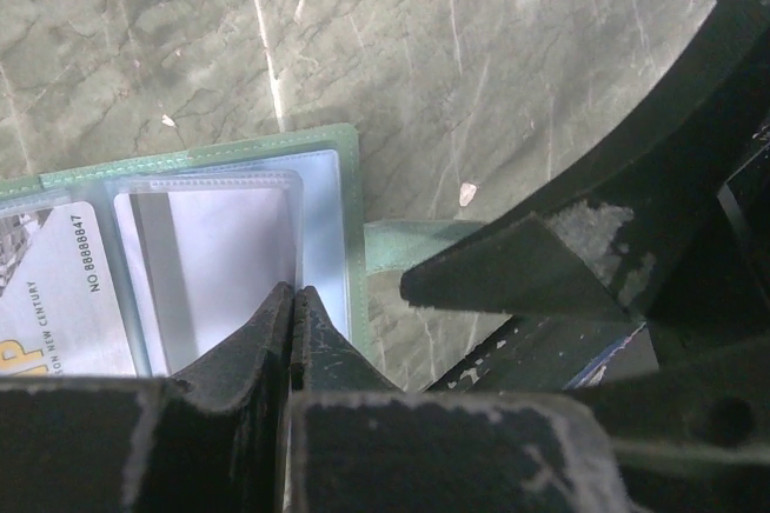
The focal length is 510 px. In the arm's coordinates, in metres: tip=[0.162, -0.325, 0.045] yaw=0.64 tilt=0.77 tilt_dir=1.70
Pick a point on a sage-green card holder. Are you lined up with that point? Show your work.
Sage-green card holder: pixel (5, 245)
Going straight down, the gripper lands at: (258, 261)
Error right in the image ≈ -0.076 m
Error up in the image ≈ 0.013 m
Image right, in the arm's axes = (cos(yaw), sin(yaw)) = (cos(0.64), sin(0.64)) = (0.802, 0.597)
Image up, in the arm's axes = (-sin(yaw), cos(yaw)) = (-0.597, 0.802)
Move = error right × image right + error up × image up = -0.076 × (0.802, 0.597) + 0.013 × (-0.597, 0.802) = (-0.069, -0.035) m
Target = tip + move = (0.162, -0.325) + (-0.069, -0.035) = (0.093, -0.360) m
Distance to move = √((-0.069)² + (-0.035)²) = 0.077 m
Lined up (within 0.02 m)? 0.077 ≥ 0.02, so no
